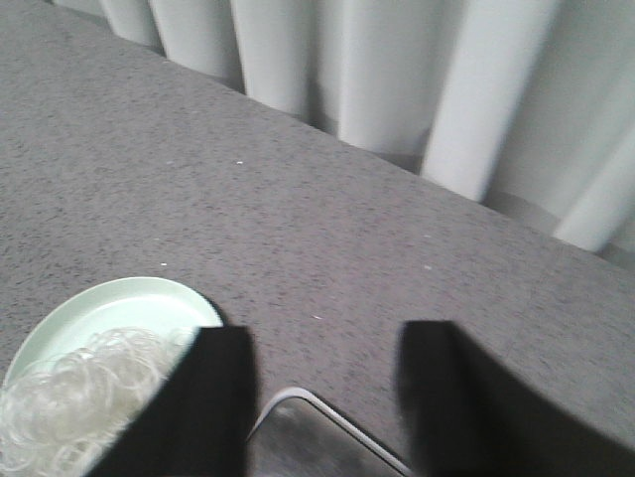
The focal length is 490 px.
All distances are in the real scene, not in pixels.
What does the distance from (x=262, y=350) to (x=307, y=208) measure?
15.9cm

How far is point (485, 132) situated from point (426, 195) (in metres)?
0.10

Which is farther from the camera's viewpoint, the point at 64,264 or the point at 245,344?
the point at 64,264

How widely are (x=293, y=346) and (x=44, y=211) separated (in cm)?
30.8

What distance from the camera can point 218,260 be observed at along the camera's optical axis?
48.1cm

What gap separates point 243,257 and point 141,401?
174 millimetres

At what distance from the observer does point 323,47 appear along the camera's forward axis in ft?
1.76

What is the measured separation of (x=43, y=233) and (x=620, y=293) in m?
0.56

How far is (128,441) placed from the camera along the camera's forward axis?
0.07 meters

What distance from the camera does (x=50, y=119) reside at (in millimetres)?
601

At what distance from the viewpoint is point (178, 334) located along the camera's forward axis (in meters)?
0.43

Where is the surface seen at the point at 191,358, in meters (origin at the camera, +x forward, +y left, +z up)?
(0.096, 0.024, -0.026)

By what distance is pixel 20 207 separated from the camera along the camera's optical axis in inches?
20.73

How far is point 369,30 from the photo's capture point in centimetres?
43.9

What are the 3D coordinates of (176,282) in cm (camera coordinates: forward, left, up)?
(46.8, 13.2, -5.3)

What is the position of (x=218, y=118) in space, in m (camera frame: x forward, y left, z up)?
(0.594, 0.116, 0.131)

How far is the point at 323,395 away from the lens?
0.41 m

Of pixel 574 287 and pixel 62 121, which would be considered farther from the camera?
pixel 62 121

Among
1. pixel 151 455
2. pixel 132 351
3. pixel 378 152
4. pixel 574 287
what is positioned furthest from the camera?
pixel 378 152

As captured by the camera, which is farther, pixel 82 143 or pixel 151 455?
pixel 82 143

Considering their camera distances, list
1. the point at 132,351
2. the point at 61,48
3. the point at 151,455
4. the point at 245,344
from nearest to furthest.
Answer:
the point at 151,455 → the point at 245,344 → the point at 132,351 → the point at 61,48

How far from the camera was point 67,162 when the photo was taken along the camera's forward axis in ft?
1.84

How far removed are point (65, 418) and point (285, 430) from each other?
0.15m
